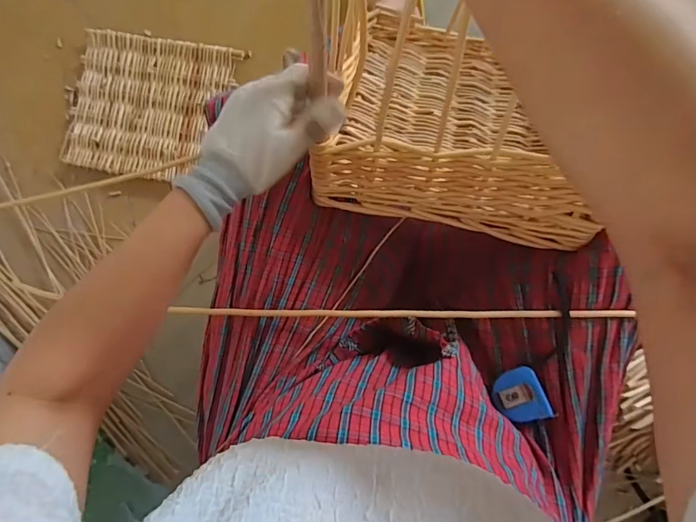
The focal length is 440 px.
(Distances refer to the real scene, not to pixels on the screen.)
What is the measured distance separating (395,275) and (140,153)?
579 mm

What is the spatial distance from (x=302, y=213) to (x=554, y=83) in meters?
0.316

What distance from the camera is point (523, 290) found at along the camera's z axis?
0.500 metres

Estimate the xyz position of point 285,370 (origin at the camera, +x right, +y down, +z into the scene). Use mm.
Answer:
(-69, 120, 472)

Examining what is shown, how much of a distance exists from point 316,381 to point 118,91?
0.745m

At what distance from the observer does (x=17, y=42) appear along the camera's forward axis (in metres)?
0.845

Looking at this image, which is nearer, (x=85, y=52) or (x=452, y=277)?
(x=452, y=277)

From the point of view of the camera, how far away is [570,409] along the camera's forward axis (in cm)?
45.7

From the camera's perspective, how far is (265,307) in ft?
1.578

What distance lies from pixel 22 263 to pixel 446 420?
0.908m

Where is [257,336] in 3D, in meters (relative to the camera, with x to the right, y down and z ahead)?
(-0.101, 0.084, 0.480)

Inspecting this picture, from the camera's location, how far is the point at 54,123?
86.2cm

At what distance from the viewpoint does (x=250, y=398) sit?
1.524 ft

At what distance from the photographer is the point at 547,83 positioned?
211 millimetres

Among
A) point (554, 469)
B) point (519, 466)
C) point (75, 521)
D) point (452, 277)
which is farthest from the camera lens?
point (452, 277)

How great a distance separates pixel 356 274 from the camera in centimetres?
51.5

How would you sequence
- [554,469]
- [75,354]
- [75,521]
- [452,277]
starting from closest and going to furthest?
[75,521] → [75,354] → [554,469] → [452,277]

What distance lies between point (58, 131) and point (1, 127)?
112 millimetres

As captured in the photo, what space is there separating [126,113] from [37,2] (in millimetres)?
282

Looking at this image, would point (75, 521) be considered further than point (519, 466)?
No

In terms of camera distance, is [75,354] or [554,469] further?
[554,469]

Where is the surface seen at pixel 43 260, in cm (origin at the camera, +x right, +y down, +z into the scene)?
(-63.4, -0.2, 86.9)

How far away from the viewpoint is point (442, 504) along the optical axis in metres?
0.239
